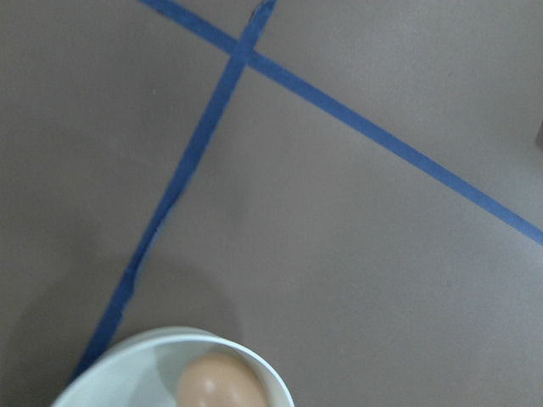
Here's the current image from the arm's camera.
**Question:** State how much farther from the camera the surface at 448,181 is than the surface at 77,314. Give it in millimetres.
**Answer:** 71 millimeters

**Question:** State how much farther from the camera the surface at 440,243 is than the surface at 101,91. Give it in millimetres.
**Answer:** 76 millimeters

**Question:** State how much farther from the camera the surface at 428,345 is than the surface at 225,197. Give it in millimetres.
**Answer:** 53 millimeters

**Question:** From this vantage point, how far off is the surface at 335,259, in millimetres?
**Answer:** 255 millimeters

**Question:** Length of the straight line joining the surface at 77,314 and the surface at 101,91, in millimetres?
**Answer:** 117 millimeters

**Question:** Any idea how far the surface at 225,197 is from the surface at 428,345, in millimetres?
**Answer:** 182 millimeters

